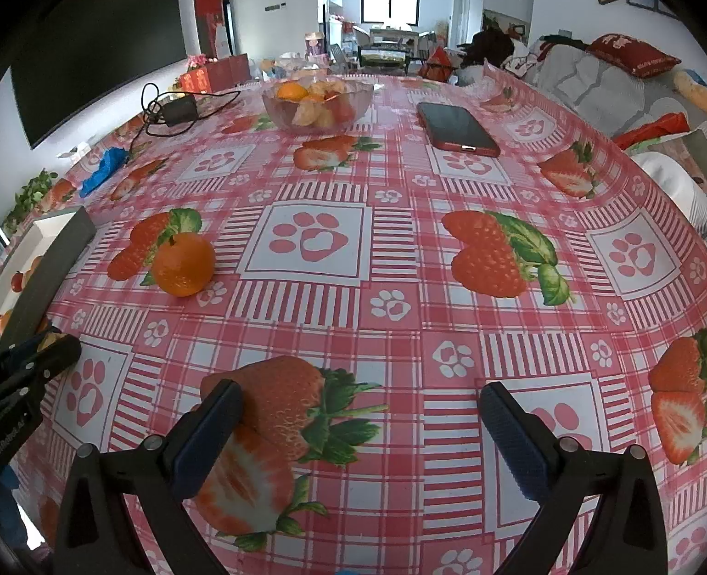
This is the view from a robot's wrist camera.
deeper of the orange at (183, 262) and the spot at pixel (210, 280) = The spot at pixel (210, 280)
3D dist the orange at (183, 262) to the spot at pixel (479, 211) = 191 millimeters
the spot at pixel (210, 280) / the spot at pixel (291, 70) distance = 1018 millimeters
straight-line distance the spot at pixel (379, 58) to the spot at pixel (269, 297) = 995 millimeters
